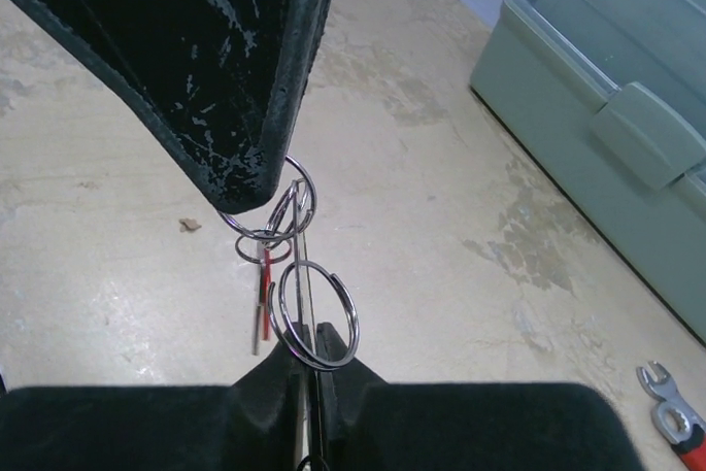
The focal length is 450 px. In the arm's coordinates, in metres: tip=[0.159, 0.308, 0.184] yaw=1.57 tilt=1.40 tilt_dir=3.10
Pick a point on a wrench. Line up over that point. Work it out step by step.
Wrench: pixel (660, 385)
Where the gripper would land: (243, 459)
Error right in the image ~ 0.355 m
Error up in the image ~ 0.071 m
Image right, in the arm's axes = (cos(yaw), sin(yaw)) = (cos(1.57), sin(1.57)) = (0.001, 1.000)
Image up, in the arm's axes = (-sin(yaw), cos(yaw)) = (-1.000, 0.001)
Move = error right * image right + error up * image up = 0.355 * (0.001, 1.000) + 0.071 * (-1.000, 0.001) = (-0.071, 0.355) m
New position = tip + move = (0.159, 0.308) + (-0.071, 0.355) = (0.088, 0.663) m
Length of the move = sqrt((-0.071)**2 + 0.355**2) = 0.362 m
Lined up before moving (within 0.02 m)? 0.362 >= 0.02, so no
